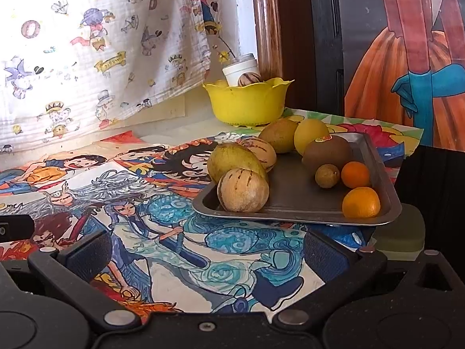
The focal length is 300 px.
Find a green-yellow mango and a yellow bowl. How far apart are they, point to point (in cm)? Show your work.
Green-yellow mango: at (231, 159), depth ≈ 30.8 cm
Yellow bowl: at (247, 102), depth ≈ 62.3 cm
Difference across the image ≈ 13.9 cm
Depth difference = 62.3 − 30.8 = 31.5 cm
Total distance = √(difference across the image² + depth difference²) = √(13.9² + 31.5²) = 34.4 cm
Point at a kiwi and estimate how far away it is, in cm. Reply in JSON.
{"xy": [328, 151], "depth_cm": 32.8}
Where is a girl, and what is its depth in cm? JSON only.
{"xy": [441, 46], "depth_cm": 59.6}
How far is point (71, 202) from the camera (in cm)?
33.4
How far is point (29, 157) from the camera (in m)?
0.491
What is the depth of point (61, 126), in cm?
49.3
